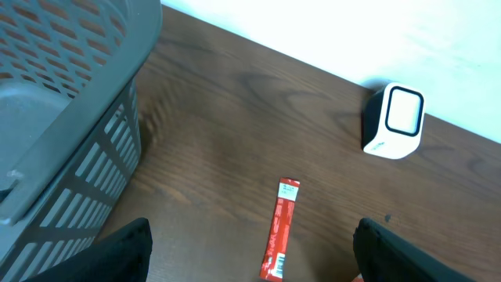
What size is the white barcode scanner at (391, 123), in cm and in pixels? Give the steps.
Real size ≈ 14.1 cm
Opposite edges: (387, 158), (397, 83)
Apparent size = sqrt((397 - 387)^2 + (158 - 83)^2) = 76 px
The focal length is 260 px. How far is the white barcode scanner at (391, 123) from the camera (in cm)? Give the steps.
Depth = focal length * real size / apparent size = 260 * 14.1 / 76 = 48.2 cm
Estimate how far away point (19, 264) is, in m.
0.181
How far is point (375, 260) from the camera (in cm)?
8.1
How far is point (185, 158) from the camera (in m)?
0.411
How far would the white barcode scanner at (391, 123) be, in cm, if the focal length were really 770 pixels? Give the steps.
Depth = focal length * real size / apparent size = 770 * 14.1 / 76 = 142.9 cm
